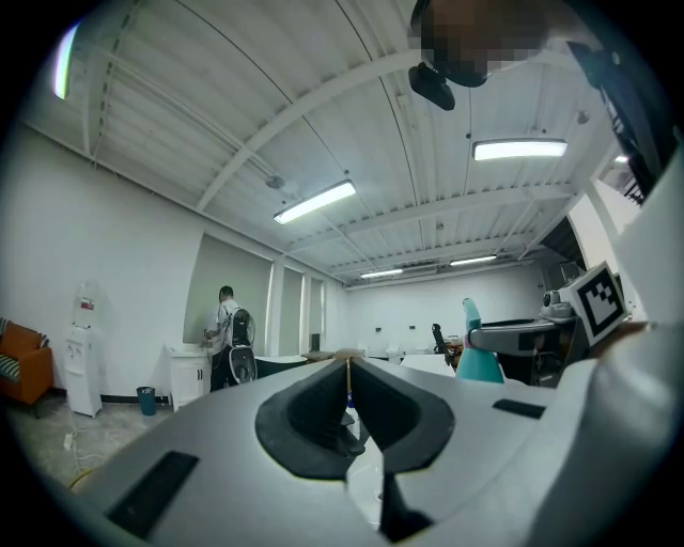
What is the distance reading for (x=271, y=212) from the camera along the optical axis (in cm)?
231.6

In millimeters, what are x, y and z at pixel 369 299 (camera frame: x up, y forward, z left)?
(-767, 4852, -791)

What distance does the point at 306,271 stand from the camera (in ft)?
13.300

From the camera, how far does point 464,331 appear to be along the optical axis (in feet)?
12.109

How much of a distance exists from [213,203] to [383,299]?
180.52 inches

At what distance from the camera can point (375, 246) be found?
3464mm

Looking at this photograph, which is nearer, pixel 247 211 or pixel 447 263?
pixel 247 211

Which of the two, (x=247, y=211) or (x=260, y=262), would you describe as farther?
(x=260, y=262)

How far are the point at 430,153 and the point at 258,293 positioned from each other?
339.9 cm

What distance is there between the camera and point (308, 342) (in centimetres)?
367.5

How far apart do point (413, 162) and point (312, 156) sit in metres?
1.092

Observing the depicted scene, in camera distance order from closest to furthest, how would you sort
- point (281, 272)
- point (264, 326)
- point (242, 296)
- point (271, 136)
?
point (271, 136), point (242, 296), point (264, 326), point (281, 272)

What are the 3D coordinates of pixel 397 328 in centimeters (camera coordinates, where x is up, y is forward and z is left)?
(-155.9, 440.0, -154.8)

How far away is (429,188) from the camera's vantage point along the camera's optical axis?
182.7cm

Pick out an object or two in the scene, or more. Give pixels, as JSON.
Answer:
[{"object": "spray bottle", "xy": [477, 358]}]

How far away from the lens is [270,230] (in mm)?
2808

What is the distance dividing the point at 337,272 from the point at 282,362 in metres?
2.697

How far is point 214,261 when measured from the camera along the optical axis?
217.9cm
